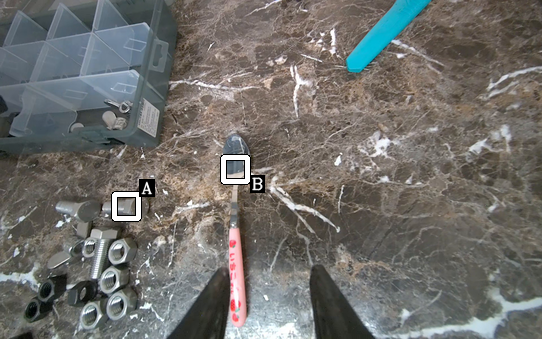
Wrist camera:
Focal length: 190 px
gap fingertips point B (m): 0.123
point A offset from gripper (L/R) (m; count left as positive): +0.156
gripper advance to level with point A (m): 0.107
